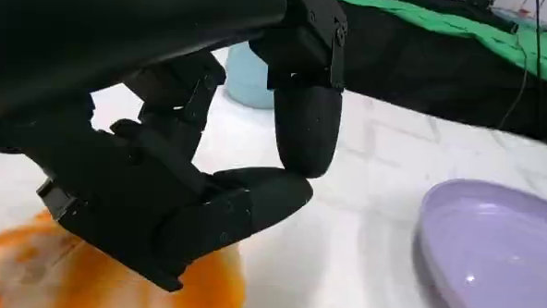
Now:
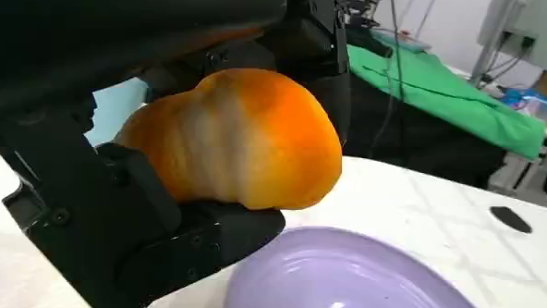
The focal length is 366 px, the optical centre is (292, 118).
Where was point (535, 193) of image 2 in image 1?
out of view
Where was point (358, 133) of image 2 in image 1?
[484, 110]
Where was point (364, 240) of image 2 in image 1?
[537, 198]
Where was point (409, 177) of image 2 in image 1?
out of view
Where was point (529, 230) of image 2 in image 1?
out of view
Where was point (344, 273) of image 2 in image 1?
[518, 229]
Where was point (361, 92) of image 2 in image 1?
[492, 66]
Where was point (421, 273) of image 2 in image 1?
out of view
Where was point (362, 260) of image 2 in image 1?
[536, 219]
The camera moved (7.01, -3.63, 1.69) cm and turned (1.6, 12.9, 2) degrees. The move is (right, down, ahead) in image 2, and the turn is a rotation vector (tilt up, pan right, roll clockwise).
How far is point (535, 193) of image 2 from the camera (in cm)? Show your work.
Match in image 1: out of view, so can't triangulate
Depth by eye ~ 166.2 cm
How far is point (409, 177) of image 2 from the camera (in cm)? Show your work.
Match in image 1: out of view, so can't triangulate
Depth by eye ~ 55.7 cm
